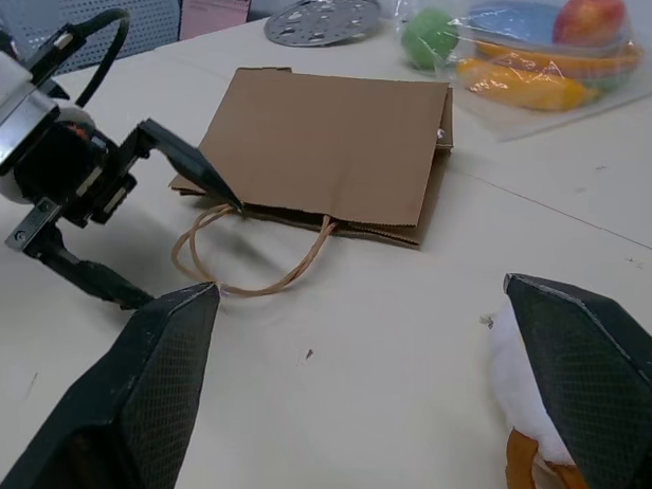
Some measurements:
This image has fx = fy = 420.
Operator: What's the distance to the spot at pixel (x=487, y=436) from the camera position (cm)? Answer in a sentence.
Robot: In this image, the depth of the spot at pixel (x=487, y=436) is roughly 20.0 cm.
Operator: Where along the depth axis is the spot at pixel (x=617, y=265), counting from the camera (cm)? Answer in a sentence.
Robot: From where the picture was taken, the spot at pixel (x=617, y=265) is about 28.5 cm away.
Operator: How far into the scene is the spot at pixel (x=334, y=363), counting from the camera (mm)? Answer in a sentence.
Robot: Seen from the camera, the spot at pixel (x=334, y=363) lies at a depth of 235 mm.
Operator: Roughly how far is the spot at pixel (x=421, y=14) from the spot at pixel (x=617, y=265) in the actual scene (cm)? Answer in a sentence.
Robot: Going straight from the spot at pixel (x=421, y=14) to the spot at pixel (x=617, y=265) covers 39.7 cm.
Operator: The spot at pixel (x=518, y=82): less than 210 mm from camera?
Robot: No
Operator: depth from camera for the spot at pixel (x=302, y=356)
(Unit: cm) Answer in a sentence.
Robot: In this image, the depth of the spot at pixel (x=302, y=356) is roughly 24.0 cm.
